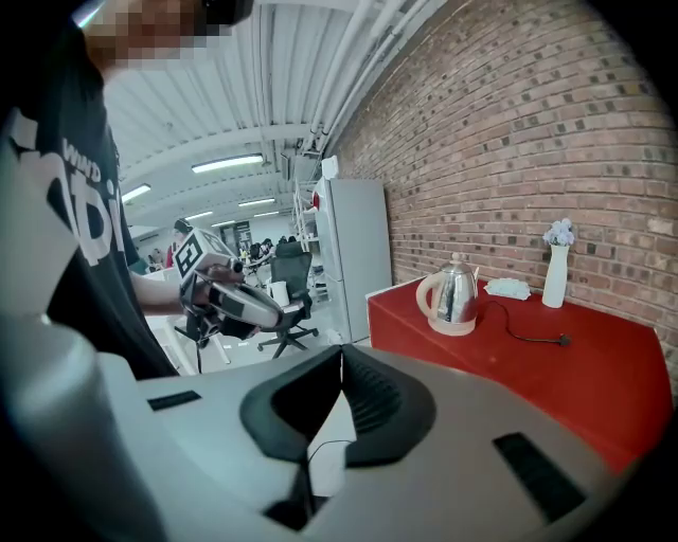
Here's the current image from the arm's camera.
how far the kettle at (452, 295) from the point at (340, 154)
I need it in m. Number only.
2.586

Please identify which of the point at (340, 154) and the point at (218, 273) is nearest the camera.
point at (218, 273)

whether the point at (438, 191) is farther from the viewer than the kettle at (452, 295)
(yes/no)
Yes

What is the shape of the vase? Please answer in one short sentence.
The vase is tall and slender.

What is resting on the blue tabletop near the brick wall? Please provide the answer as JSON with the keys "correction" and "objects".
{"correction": "The tabletop is red, not blue.", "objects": ["kettle", "vase with flowers", "power cord", "white item"]}

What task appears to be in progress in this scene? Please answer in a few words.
Operating hand-held grippers near a table

